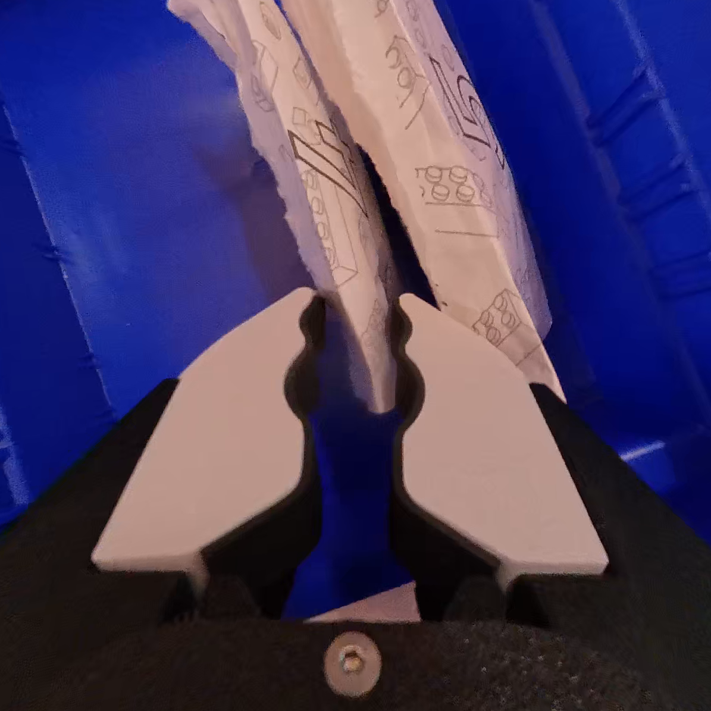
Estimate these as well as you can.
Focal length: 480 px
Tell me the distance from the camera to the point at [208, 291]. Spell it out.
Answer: nineteen centimetres
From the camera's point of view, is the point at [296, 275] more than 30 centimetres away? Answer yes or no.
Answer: no
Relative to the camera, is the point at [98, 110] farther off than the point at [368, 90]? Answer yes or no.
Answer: yes
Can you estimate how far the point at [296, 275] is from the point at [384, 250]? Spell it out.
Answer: seven centimetres
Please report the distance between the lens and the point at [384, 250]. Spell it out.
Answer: thirteen centimetres
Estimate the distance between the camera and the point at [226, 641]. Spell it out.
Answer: five centimetres
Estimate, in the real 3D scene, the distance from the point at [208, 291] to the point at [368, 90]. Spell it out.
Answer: eleven centimetres
